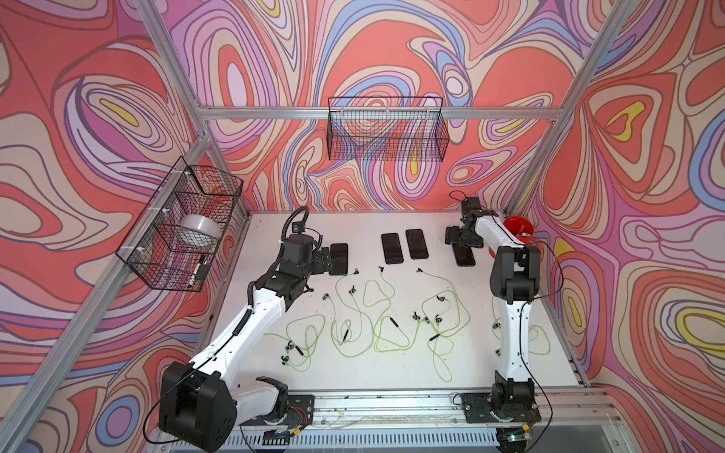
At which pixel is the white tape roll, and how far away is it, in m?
(197, 228), 0.742 m
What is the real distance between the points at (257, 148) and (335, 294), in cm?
61.2
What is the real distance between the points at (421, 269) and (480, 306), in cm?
23.7
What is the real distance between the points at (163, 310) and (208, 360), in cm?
48.1
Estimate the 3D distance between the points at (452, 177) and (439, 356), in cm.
69.9
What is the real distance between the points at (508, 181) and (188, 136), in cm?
119.6
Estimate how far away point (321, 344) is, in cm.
87.0
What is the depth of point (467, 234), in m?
0.932
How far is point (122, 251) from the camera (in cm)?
62.5
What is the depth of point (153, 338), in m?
0.738
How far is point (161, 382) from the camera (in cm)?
40.3
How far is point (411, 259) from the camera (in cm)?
107.3
